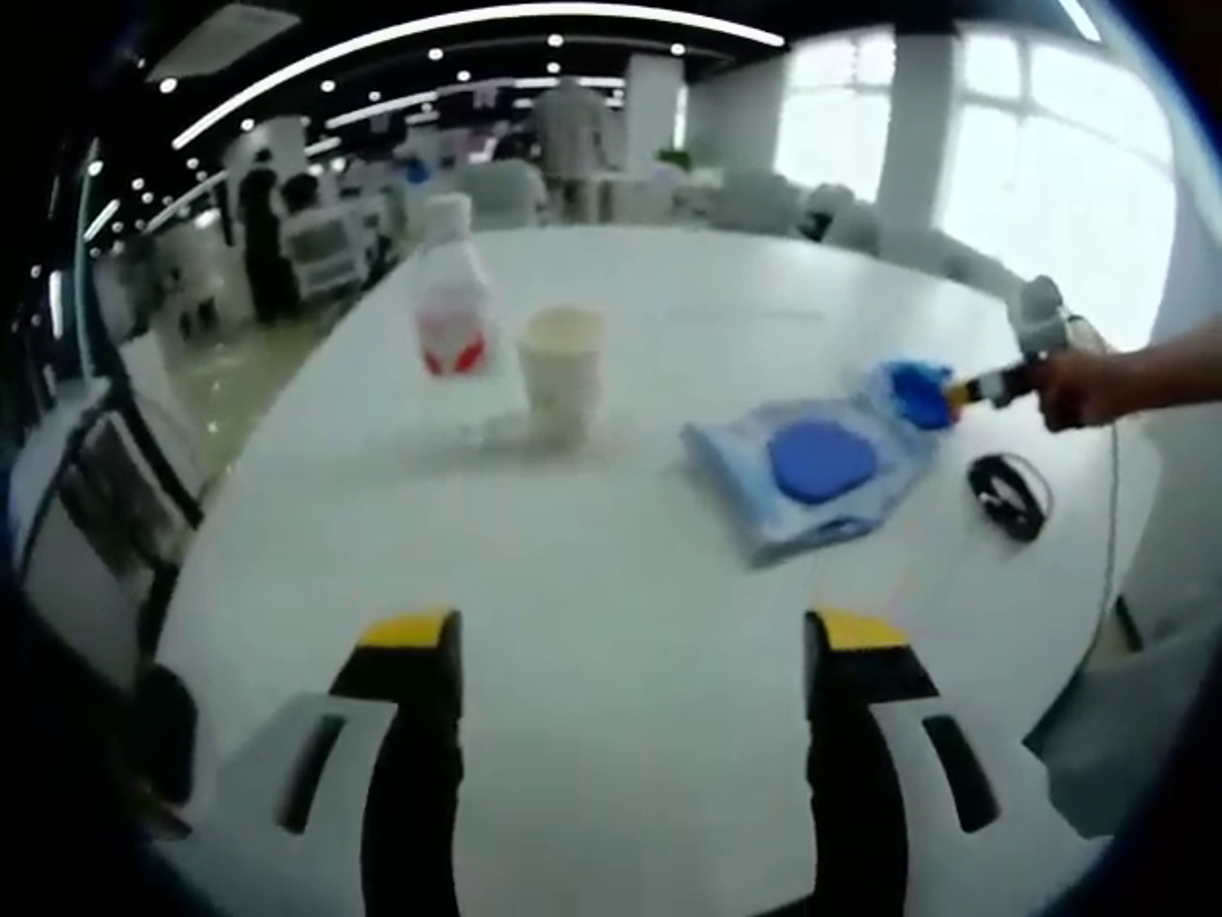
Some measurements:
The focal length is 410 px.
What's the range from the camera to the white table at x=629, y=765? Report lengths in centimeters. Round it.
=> 14 cm
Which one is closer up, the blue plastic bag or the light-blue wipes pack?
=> the light-blue wipes pack
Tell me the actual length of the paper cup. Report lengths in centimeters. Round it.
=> 10 cm
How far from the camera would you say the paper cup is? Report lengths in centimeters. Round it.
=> 25 cm
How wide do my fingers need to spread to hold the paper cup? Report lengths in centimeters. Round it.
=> 5 cm
